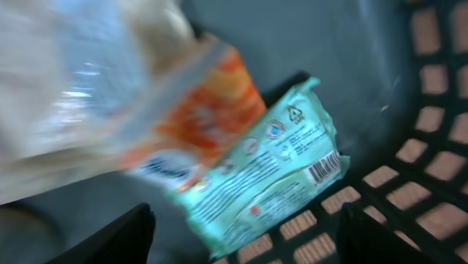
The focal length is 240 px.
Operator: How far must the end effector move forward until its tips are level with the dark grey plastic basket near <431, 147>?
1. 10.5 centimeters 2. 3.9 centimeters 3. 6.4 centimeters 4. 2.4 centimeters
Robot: 3.
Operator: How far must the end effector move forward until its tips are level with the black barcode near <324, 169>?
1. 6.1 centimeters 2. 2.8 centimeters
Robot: 1.
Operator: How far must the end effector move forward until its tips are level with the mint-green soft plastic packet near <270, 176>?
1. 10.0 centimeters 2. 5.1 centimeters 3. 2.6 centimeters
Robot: 2.
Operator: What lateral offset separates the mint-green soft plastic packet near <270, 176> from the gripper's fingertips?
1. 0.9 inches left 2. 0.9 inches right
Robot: 2.
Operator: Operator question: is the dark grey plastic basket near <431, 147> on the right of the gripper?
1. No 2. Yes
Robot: 2.
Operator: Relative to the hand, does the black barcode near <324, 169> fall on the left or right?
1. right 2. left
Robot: 1.
